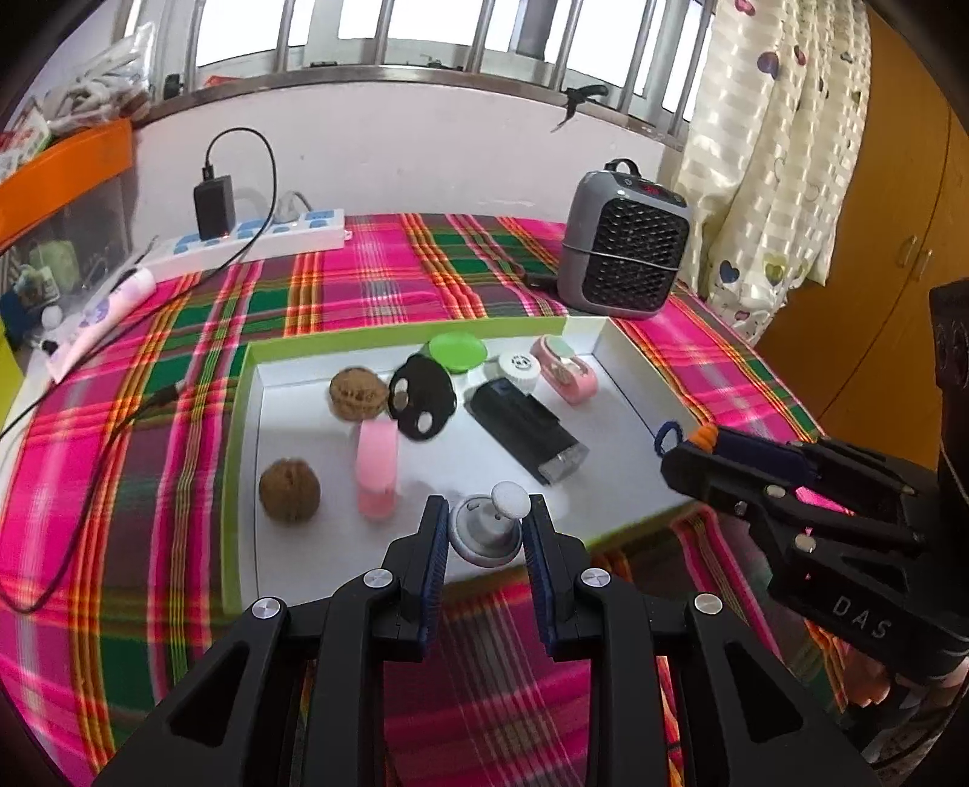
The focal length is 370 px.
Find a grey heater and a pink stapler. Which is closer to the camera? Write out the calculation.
Grey heater: at (627, 230), depth ≈ 26.1 cm
Pink stapler: at (567, 373), depth ≈ 22.8 cm
Depths: 22.8 < 26.1
Closer to the camera: pink stapler
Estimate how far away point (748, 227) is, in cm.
53.6
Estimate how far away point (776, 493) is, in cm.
8.9
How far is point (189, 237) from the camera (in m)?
0.29
